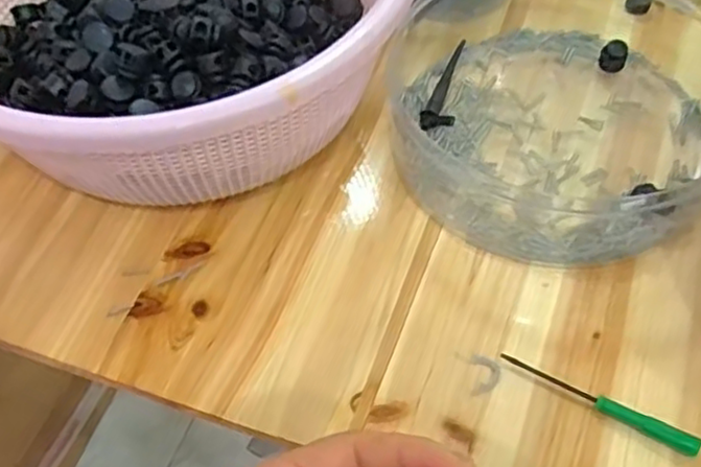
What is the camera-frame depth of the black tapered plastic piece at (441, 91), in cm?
44.4
